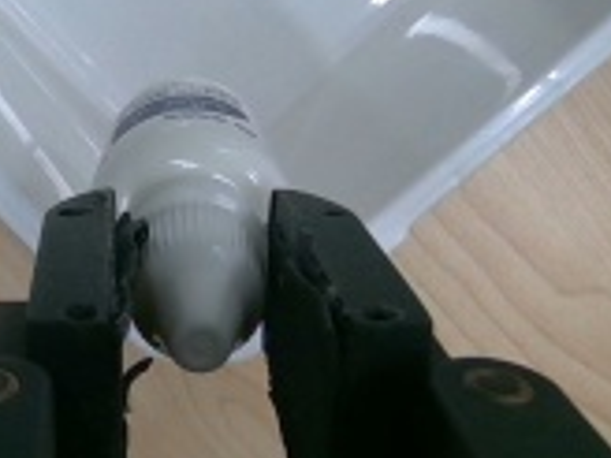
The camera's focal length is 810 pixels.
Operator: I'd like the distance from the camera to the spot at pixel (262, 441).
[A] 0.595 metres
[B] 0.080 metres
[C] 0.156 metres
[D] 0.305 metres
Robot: [D]
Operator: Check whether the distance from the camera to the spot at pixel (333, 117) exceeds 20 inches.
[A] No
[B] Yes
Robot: [A]
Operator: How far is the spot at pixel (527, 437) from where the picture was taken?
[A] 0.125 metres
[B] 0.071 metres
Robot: [B]
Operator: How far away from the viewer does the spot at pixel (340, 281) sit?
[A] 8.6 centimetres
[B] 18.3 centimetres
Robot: [A]
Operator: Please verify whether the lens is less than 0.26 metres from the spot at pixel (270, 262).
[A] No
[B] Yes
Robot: [B]
